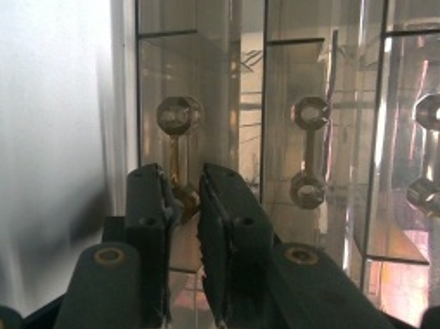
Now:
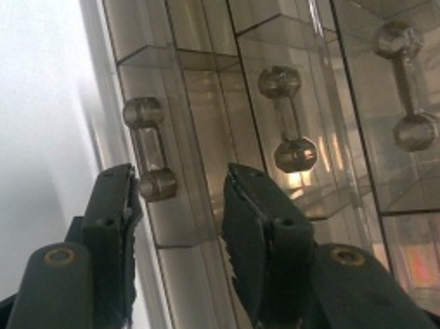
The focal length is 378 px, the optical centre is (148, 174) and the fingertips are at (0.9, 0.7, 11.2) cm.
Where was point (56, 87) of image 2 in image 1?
[76, 55]
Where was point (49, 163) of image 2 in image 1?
[61, 160]
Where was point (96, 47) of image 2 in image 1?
[116, 13]
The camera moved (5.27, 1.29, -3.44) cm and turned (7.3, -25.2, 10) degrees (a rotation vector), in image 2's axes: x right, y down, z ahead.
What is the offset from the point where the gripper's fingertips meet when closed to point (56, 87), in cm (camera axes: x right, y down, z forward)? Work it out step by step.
In image 1: (76, 55)
Lens distortion: small
Without the rotation = (76, 55) rotated by (-7.3, 25.2, -10) degrees = (229, 106)
Parallax in x = 229 - 56 = 173 px
Pixels from centre = 229 - 148 = 81 px
Depth = (focal length × move right - pixels from centre × move ahead) / parallax = (378 × 5.27 - 81 × (-3.44)) / 173 = (1992.06 - (-278.64)) / 173 = 2270.7 / 173 = 13.1 cm
Right of the camera = (x - centre x) × depth / focal length = (56 - 148) × 13.1 / 378 = -3.2 cm
Down from the camera = (y - centre y) × depth / focal length = (87 - 174) × 13.1 / 378 = -3.0 cm
From the fingertips = (right, down, depth) - fingertips = (-3.2, -3.0, 13.1) - (0.9, 0.7, 11.2) = (-4.1, -3.7, 1.9) cm
Would the fingertips close on that exact spot? no
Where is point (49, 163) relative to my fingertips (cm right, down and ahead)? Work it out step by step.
In image 1: (61, 160)
Lens distortion: small
Without the rotation = (61, 160) rotated by (-7.3, 25.2, -10) degrees = (233, 209)
Parallax in x = 233 - 49 = 184 px
Pixels from centre = 233 - 148 = 85 px
Depth = (focal length × move right - pixels from centre × move ahead) / parallax = (378 × 5.27 - 85 × (-3.44)) / 184 = (1992.06 - (-292.4)) / 184 = 2284.46 / 184 = 12.4 cm
Right of the camera = (x - centre x) × depth / focal length = (49 - 148) × 12.4 / 378 = -3.2 cm
Down from the camera = (y - centre y) × depth / focal length = (163 - 174) × 12.4 / 378 = -0.4 cm
From the fingertips = (right, down, depth) - fingertips = (-3.2, -0.4, 12.4) - (0.9, 0.7, 11.2) = (-4.1, -1.1, 1.2) cm
Would the fingertips close on that exact spot? maybe
